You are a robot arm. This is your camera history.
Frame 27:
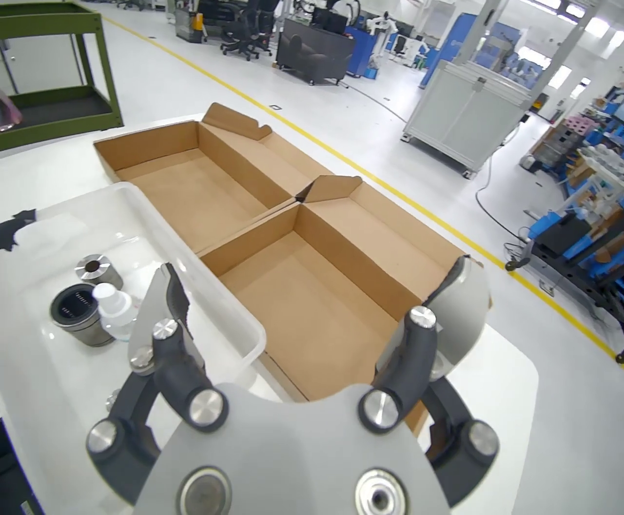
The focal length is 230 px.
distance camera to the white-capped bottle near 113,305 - 194 mm
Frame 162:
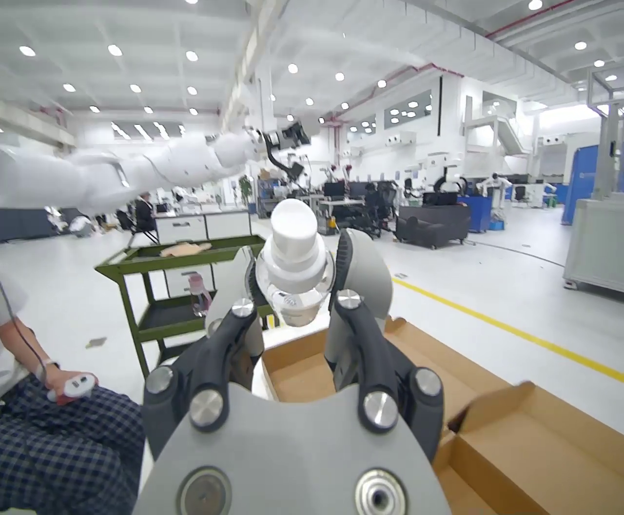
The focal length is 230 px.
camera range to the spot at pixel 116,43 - 3741 mm
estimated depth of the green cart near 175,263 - 995 mm
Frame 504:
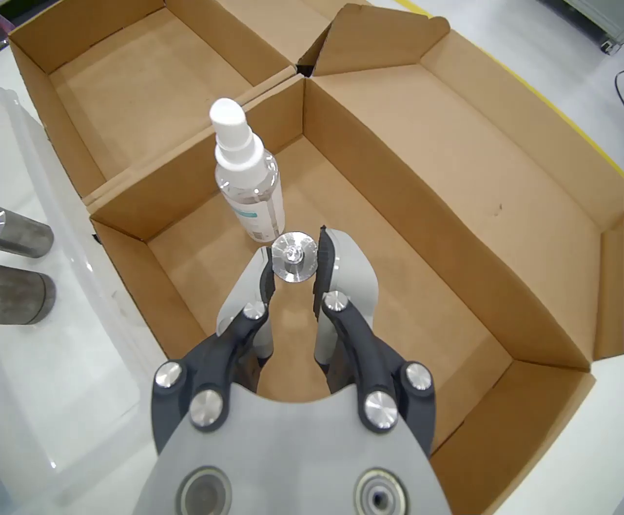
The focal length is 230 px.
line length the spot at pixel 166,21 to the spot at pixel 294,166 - 315 mm
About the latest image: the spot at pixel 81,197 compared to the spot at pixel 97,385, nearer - The spot at pixel 81,197
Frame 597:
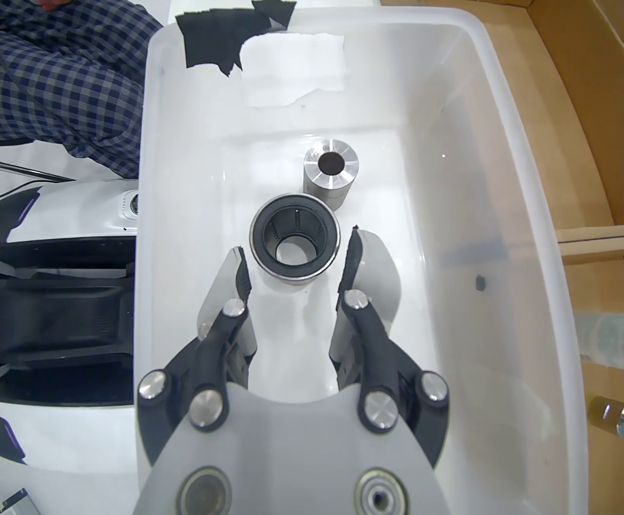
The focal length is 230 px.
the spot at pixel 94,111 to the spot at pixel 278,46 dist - 400 mm
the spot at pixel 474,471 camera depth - 148 mm
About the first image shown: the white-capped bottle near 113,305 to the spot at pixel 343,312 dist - 295 mm
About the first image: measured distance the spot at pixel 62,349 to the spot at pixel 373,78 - 5585 mm
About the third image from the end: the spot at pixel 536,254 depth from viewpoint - 2859 mm
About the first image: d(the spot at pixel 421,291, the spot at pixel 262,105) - 2600 mm
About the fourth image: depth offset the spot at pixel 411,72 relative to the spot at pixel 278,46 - 24 mm
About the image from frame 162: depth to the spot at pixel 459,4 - 2665 mm
